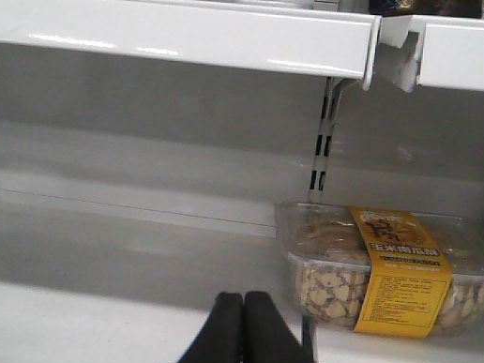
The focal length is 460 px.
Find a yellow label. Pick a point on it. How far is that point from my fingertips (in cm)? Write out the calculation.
Where the fingertips would meet: at (242, 324), depth: about 12.0 cm
Yellow label: at (393, 272), depth: about 42.5 cm
Forward = object depth - fingertip depth = 42.5 - 12.0 = 30.5 cm
Right of the fingertips: about 13.8 cm
Down from the fingertips: about 2.8 cm
Straight-line distance = sqrt(forward^2 + right^2 + down^2) = sqrt(30.5^2 + 13.8^2 + 2.8^2) = 33.6 cm
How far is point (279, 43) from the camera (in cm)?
24.0
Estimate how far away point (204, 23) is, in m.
0.24
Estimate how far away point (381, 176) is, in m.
0.61
